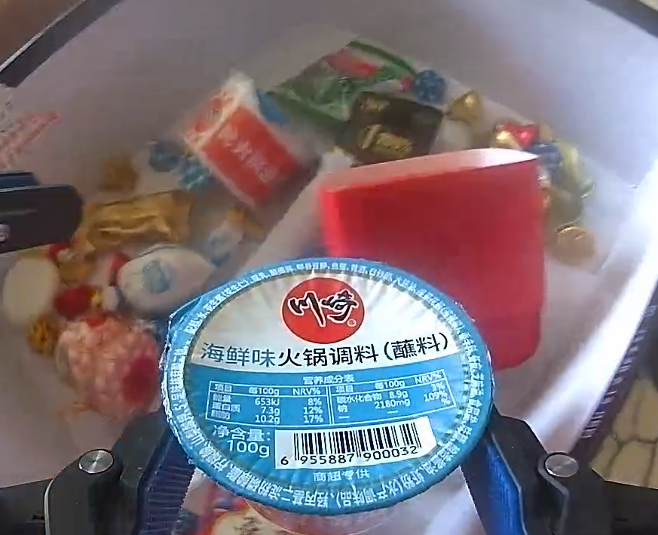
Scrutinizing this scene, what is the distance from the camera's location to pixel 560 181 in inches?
9.40

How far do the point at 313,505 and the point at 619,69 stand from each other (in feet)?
0.78

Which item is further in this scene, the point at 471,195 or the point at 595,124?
the point at 595,124

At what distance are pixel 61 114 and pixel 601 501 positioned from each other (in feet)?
0.94

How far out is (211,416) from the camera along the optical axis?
88 millimetres

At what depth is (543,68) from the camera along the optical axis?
8.94 inches

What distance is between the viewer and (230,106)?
0.21 meters

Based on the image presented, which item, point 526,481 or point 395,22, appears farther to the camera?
point 395,22

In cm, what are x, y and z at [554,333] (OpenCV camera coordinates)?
(11.4, 3.4, 21.4)

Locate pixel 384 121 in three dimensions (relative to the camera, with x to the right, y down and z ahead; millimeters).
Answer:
(30, -80, 246)

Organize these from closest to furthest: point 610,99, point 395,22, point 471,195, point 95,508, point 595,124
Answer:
point 95,508 < point 471,195 < point 610,99 < point 595,124 < point 395,22

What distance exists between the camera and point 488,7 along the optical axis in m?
0.22

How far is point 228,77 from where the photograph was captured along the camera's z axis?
0.31 meters

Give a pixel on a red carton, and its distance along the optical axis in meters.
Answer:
[437, 233], 0.157 meters

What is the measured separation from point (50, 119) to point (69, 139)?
0.067 feet

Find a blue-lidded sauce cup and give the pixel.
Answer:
(332, 376)

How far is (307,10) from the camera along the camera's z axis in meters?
0.32

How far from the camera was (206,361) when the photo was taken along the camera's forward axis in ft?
0.32

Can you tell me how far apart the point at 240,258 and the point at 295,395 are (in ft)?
0.50
